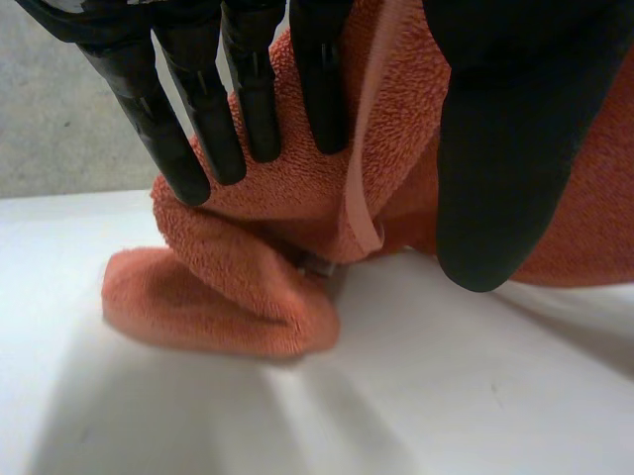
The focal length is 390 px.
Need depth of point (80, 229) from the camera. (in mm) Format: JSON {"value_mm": 402}
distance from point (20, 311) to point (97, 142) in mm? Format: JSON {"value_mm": 401}
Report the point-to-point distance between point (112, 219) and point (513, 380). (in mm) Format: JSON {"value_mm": 425}
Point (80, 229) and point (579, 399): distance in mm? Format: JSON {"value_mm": 447}
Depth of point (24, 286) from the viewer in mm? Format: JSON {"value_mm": 273}
